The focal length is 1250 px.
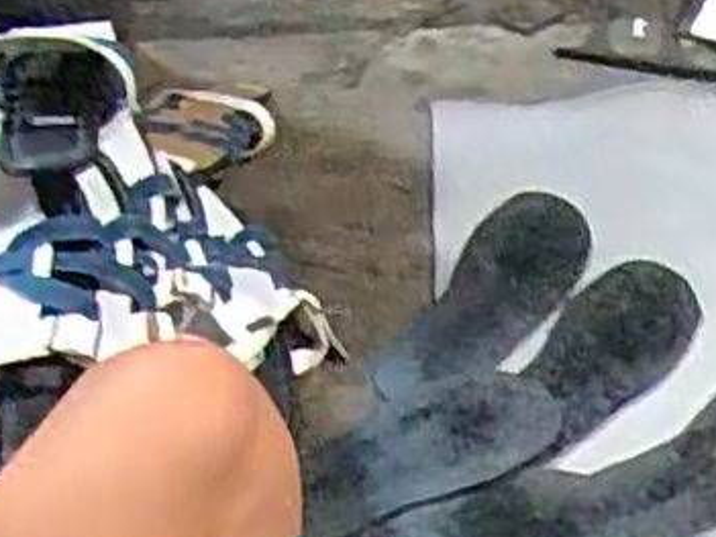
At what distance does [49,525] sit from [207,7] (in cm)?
74.5

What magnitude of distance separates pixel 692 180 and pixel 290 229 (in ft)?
1.22

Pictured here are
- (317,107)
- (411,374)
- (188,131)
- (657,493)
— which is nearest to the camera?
(657,493)

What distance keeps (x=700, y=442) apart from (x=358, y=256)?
0.32 metres

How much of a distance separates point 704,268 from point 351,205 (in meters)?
0.31

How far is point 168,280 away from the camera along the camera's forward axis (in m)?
0.87

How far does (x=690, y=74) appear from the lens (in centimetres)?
120.9

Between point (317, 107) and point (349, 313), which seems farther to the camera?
point (317, 107)

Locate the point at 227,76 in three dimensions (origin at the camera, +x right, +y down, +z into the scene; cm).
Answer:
(-12.3, -18.3, 122.1)

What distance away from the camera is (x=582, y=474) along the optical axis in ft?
2.95

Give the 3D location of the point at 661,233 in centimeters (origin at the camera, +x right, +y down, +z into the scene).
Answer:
(27.0, -3.1, 109.5)

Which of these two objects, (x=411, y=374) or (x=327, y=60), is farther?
(x=327, y=60)

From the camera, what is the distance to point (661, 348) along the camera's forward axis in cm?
98.4

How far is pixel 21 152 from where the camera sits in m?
0.77

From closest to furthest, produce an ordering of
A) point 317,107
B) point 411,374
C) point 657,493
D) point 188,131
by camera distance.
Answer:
point 657,493
point 411,374
point 188,131
point 317,107

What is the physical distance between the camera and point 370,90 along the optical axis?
1201 millimetres

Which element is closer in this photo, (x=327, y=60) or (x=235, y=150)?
(x=235, y=150)

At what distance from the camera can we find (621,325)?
1.00m

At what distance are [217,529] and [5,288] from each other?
25.1cm

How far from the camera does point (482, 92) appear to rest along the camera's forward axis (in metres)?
1.22

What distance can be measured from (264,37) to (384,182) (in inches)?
8.51

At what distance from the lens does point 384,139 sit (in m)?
1.16

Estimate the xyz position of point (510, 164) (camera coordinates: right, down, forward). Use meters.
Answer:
(0.139, -0.094, 1.130)
